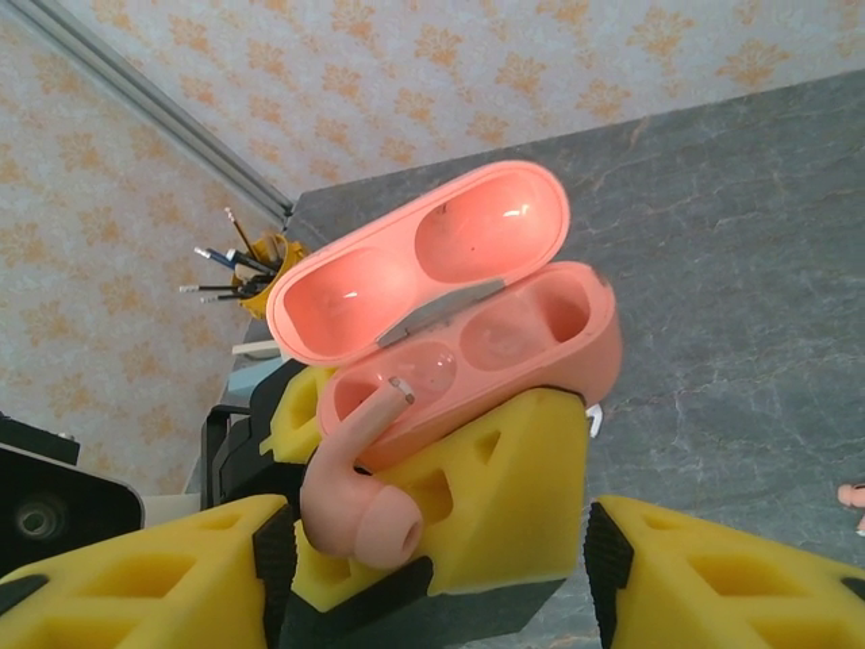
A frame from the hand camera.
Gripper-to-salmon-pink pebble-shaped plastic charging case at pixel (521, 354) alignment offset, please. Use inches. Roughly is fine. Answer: Right by 1 inch / up by 1 inch
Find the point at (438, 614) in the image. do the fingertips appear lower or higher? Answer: Higher
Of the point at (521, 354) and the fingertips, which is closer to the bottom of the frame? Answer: The fingertips
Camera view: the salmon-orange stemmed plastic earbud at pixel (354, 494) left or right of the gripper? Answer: Left
